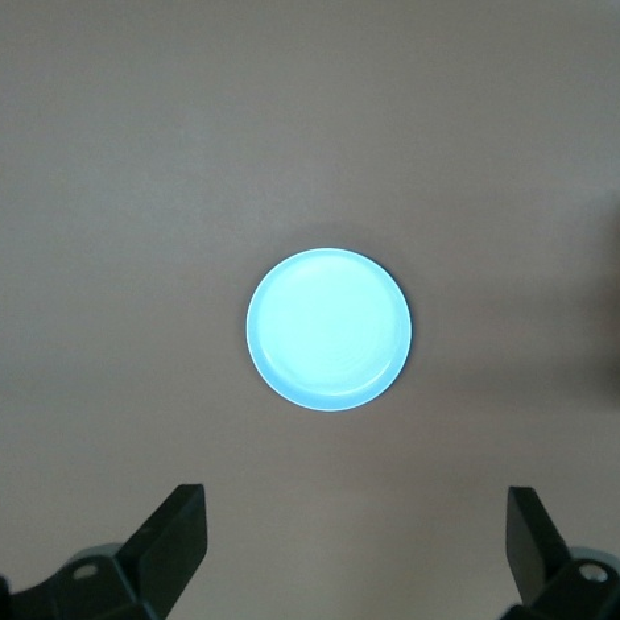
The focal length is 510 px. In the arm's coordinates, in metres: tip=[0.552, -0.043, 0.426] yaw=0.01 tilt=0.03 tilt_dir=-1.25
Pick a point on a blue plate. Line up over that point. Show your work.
Blue plate: at (329, 329)
Going straight down, the gripper lands at: (376, 334)
Gap right in the picture ≈ -0.054 m
Gap up in the picture ≈ 0.008 m
Picture right, in the arm's axes = (cos(yaw), sin(yaw)) = (cos(0.01), sin(0.01)) = (1.000, 0.010)
Picture up, in the arm's axes = (-sin(yaw), cos(yaw)) = (-0.010, 1.000)
Move = gap right · picture right + gap up · picture up = -0.054 · (1.000, 0.010) + 0.008 · (-0.010, 1.000) = (-0.054, 0.007) m
Target = tip + move = (0.552, -0.043) + (-0.054, 0.007) = (0.498, -0.036) m
Distance to move = √((-0.054)² + 0.007²) = 0.054 m
Lined up before moving (within 0.02 m)? 0.054 ≥ 0.02, so no
